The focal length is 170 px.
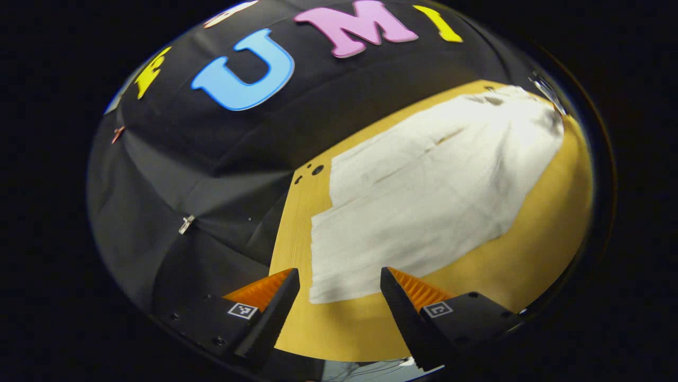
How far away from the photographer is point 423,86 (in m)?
0.442

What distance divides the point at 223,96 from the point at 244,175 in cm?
38.8

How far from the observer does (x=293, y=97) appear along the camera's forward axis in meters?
0.440

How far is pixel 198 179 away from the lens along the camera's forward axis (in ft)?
1.793

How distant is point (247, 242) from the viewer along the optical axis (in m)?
0.671

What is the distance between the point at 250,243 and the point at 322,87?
2.513 feet

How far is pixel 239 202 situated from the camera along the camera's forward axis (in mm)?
648

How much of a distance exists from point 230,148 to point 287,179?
0.974 feet

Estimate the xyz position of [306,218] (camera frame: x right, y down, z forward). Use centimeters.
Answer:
(-8.5, 6.8, 43.7)

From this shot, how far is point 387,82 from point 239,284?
3.436ft

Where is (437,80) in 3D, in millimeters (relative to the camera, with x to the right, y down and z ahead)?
(371, -489, 413)

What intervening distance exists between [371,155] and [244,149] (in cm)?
46.9

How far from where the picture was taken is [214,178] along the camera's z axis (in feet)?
1.906

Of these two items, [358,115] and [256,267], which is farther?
[256,267]

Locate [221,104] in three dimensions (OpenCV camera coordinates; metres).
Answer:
(-0.389, -0.345, 0.384)

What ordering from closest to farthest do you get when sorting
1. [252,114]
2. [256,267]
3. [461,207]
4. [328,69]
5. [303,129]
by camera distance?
[461,207] < [328,69] < [252,114] < [303,129] < [256,267]

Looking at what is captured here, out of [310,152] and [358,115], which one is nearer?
[358,115]

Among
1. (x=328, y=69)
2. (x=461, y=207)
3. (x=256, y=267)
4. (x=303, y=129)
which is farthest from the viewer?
(x=256, y=267)

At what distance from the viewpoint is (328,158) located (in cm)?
60.7

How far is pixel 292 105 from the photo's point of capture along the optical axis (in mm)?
461

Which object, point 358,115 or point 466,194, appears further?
point 358,115

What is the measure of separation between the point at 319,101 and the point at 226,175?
50.4cm

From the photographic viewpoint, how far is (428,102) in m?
0.464
